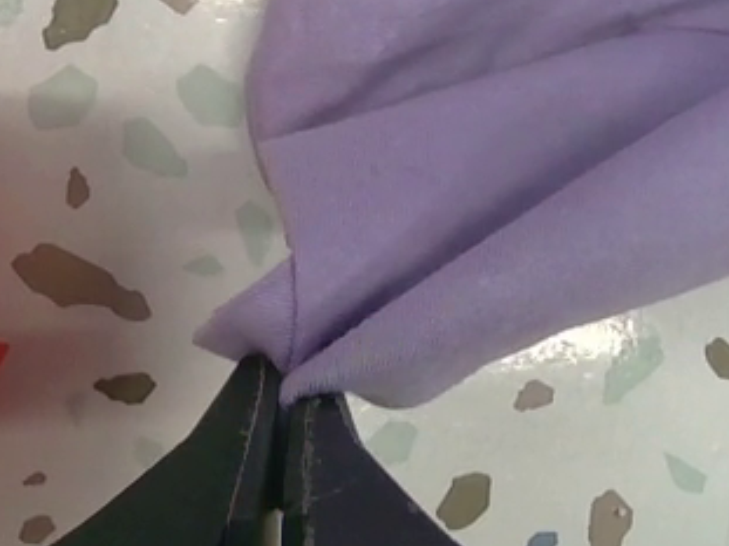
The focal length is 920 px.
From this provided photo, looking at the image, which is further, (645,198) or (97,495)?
(97,495)

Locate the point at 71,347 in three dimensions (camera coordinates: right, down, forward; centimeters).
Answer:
(-6.6, 1.7, 20.4)

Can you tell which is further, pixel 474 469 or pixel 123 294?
pixel 474 469

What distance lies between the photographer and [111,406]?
0.208 m

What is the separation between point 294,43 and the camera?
191 millimetres

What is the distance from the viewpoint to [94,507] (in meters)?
0.212

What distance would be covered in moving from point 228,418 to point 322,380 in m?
0.022

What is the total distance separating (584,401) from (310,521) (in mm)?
158

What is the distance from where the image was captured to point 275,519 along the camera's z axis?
93 millimetres

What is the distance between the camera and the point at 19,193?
0.640 feet

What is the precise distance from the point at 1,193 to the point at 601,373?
0.148 meters

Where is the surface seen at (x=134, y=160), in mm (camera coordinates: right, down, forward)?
(-50, -25, 198)

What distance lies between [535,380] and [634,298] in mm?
46

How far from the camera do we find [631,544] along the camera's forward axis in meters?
0.241

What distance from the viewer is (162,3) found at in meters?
0.193

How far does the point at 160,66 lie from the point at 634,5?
0.106 meters

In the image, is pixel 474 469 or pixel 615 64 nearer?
pixel 615 64

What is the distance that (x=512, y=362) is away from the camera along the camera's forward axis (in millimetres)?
224

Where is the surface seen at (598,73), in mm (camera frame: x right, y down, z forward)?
(52, -45, 204)

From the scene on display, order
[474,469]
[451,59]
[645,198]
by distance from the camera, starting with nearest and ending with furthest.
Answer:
[645,198], [451,59], [474,469]

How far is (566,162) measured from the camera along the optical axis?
0.669ft

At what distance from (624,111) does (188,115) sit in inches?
3.85

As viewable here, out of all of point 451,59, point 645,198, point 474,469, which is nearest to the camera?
point 645,198
